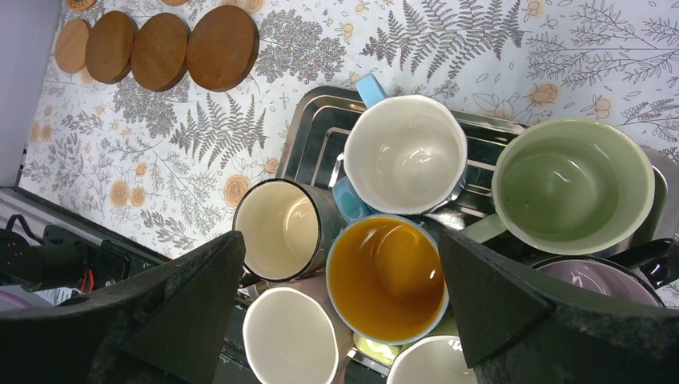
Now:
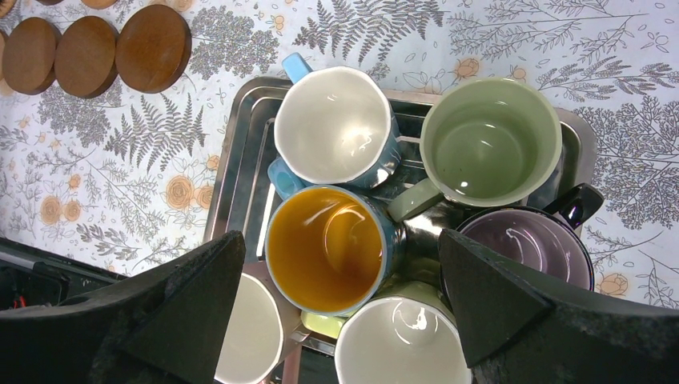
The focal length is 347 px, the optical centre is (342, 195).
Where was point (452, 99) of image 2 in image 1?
[533, 136]
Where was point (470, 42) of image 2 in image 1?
[550, 67]
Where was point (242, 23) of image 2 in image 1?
[310, 29]
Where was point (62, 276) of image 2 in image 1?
[125, 256]
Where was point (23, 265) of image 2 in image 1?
[93, 241]
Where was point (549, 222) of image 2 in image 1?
[628, 279]
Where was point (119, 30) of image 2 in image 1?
[191, 27]
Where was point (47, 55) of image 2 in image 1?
[125, 48]
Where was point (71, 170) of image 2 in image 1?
[139, 159]
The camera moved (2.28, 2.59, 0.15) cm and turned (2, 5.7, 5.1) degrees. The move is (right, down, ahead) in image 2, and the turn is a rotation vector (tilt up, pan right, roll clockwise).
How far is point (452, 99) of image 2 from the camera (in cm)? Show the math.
Match in image 1: (533, 136)
Lens distortion: small
With the camera's turn undone = (533, 136) rotated by (-2, -5.7, -5.1) degrees = (484, 136)
Disparity in y = 136 - 99 = 37 px
Pixels from centre = 136 - 195 = -59 px
Depth = (focal length * move down - pixels from centre * move ahead) / disparity = (347 * 2.59 - (-59) * 0.15) / 37 = (898.73 - (-8.85)) / 37 = 907.58 / 37 = 24.5 cm
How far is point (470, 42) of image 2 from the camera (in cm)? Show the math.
Match in image 1: (550, 67)
Lens distortion: small
With the camera's turn undone = (550, 67) rotated by (-2, -5.7, -5.1) degrees = (493, 71)
Disparity in y = 71 - 42 = 29 px
Pixels from centre = 71 - 195 = -124 px
Depth = (focal length * move down - pixels from centre * move ahead) / disparity = (347 * 2.59 - (-124) * 0.15) / 29 = (898.73 - (-18.6)) / 29 = 917.33 / 29 = 31.6 cm
